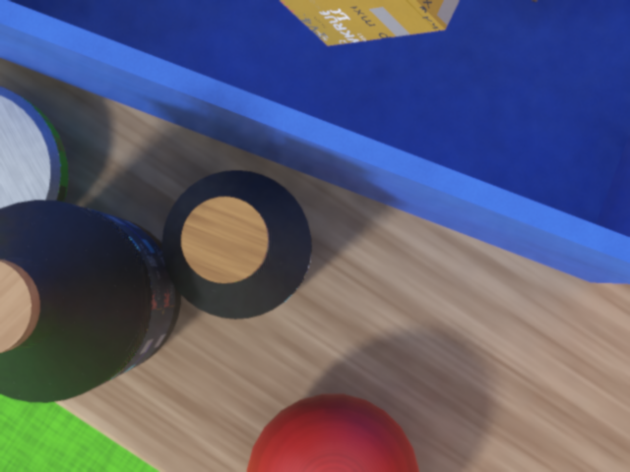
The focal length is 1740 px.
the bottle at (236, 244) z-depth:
604 millimeters
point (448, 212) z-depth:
720 millimeters
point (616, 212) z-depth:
782 millimeters
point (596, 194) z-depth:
833 millimeters
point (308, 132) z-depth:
616 millimeters
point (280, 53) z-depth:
834 millimeters
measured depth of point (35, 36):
618 millimeters
